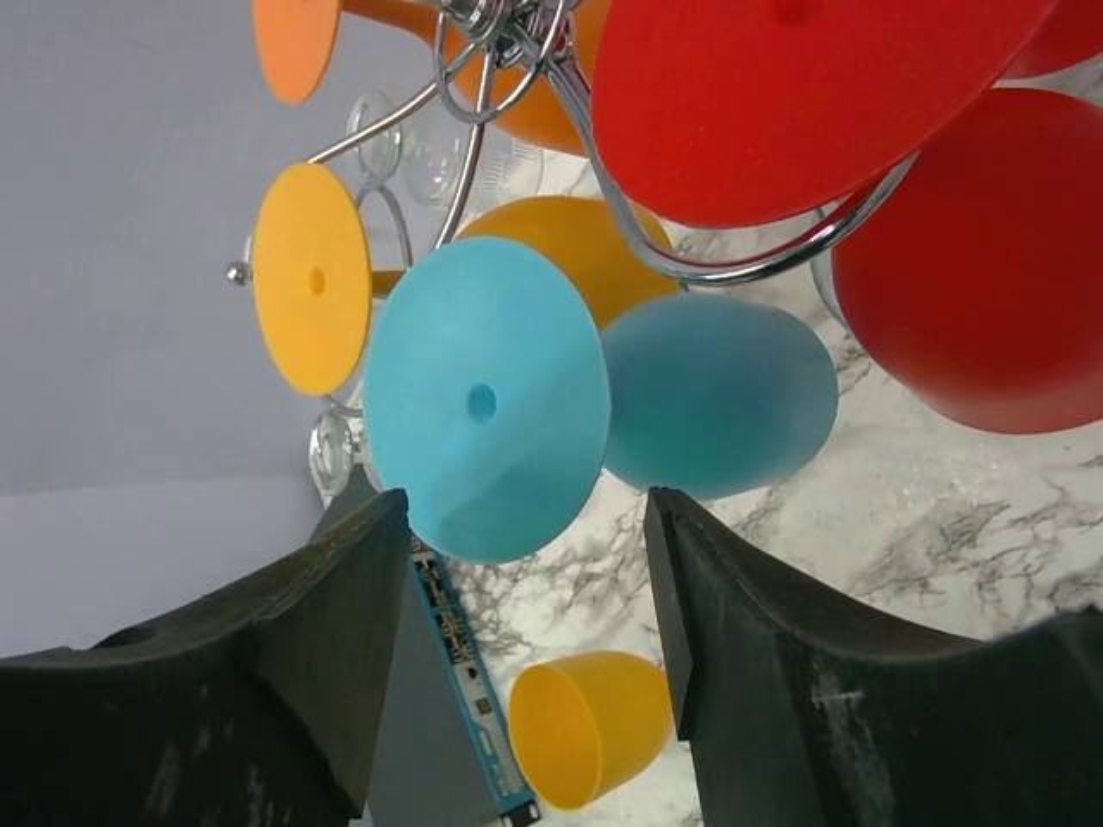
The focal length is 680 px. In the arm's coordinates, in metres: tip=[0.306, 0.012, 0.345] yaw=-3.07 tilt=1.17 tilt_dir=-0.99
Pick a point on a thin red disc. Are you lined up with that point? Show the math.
Thin red disc: pixel (745, 112)
Spot straight below the gripper: (530, 506)
Offset right in the picture ≈ 0.064 m
Offset up in the picture ≈ 0.061 m
Picture right, in the arm's axes = (cos(yaw), sin(yaw)) = (cos(-3.07), sin(-3.07)) = (-0.997, -0.072)
Picture up, in the arm's axes = (-sin(yaw), cos(yaw)) = (0.072, -0.997)
Move = offset right × picture right + offset up × picture up = 0.064 × (-0.997, -0.072) + 0.061 × (0.072, -0.997) = (-0.059, -0.065) m
Target = tip + move = (0.306, 0.012) + (-0.059, -0.065) = (0.247, -0.053) m
Length of the move = √((-0.059)² + (-0.065)²) = 0.088 m
Lined up (within 0.02 m)? 0.088 ≥ 0.02, so no
